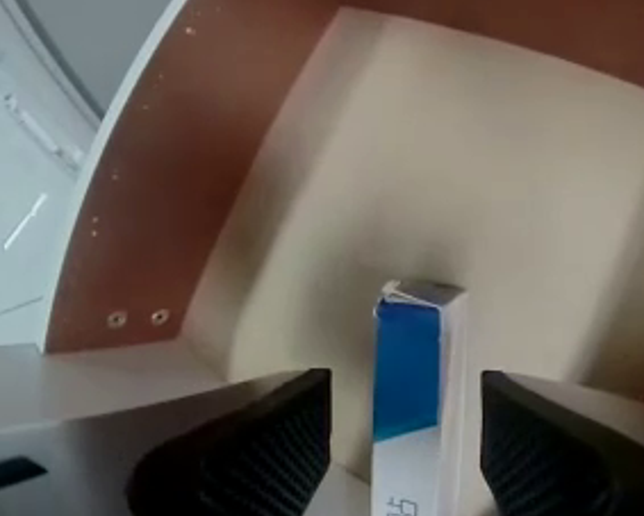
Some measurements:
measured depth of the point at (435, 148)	16 centimeters
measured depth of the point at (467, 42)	15 centimeters
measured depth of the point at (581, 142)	13 centimeters
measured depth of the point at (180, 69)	15 centimeters
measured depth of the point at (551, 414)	6 centimeters
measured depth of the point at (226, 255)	23 centimeters
